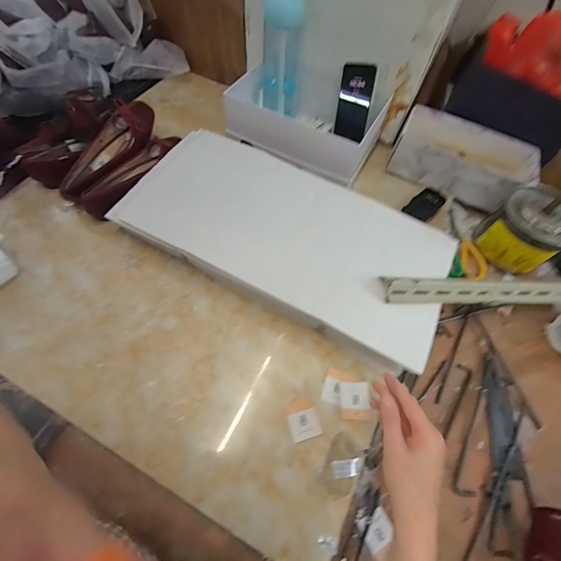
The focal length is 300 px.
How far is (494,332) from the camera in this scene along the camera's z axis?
54.8cm

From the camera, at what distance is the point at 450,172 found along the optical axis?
62.5 centimetres

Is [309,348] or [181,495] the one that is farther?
[309,348]

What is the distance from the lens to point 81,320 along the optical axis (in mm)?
499

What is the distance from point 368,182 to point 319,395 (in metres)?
0.466

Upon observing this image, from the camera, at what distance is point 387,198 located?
2.157ft

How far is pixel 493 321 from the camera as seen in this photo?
21.69 inches

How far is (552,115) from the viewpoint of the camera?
0.578m

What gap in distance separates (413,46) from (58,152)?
0.711 meters

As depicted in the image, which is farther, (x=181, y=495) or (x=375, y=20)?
(x=375, y=20)

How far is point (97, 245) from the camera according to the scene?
0.582m

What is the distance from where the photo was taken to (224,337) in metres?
0.493

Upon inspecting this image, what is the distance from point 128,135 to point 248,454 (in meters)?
0.638

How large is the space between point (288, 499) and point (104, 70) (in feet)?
3.380

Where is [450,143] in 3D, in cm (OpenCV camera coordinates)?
(37.3, -30.1, 66.8)

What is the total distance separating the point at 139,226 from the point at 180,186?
0.105 metres

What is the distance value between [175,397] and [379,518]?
32.0 cm

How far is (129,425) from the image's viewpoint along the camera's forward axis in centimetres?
43.1

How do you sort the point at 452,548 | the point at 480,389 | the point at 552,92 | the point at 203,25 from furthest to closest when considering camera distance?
the point at 203,25
the point at 552,92
the point at 480,389
the point at 452,548

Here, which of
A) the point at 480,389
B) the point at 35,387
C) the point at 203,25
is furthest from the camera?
the point at 203,25

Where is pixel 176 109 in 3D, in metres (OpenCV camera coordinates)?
(-0.262, -0.432, 0.769)

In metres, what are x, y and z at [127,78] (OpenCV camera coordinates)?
(-0.414, -0.547, 0.823)

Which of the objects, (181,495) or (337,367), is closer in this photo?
(181,495)
